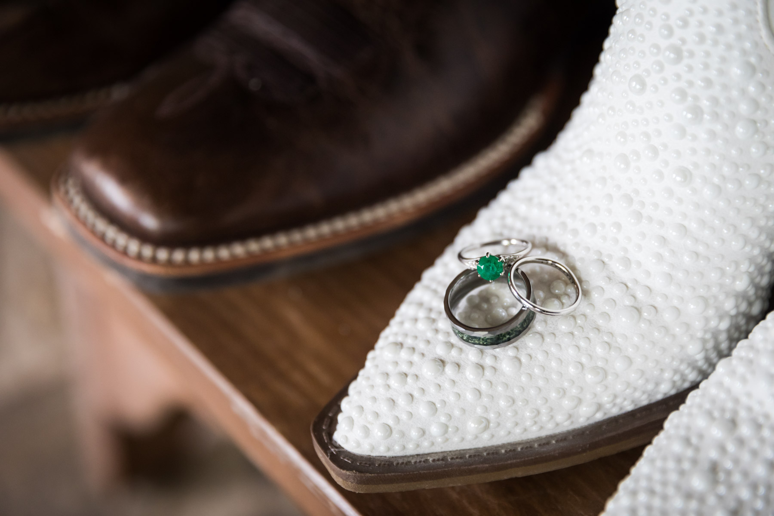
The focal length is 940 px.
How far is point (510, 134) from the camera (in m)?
0.326
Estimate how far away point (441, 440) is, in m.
0.230
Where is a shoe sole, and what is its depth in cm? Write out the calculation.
Pixel: (296, 238)
Edges: (106, 261), (535, 142)
Size in the image = √((535 - 106)² + (261 - 142)²) = 445 px
Physical size ≈ 14.4 cm
Distance = focal length × physical size / size in the image = 940 × 14.4 / 445 = 30.4 cm
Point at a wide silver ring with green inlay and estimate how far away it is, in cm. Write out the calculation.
Pixel: (491, 332)
Edges: (446, 294), (526, 331)
Size in the image = √((526 - 446)² + (331 - 294)²) = 88 px
Physical size ≈ 2.2 cm
Distance = focal length × physical size / size in the image = 940 × 2.2 / 88 = 23.5 cm
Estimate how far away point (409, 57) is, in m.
0.308
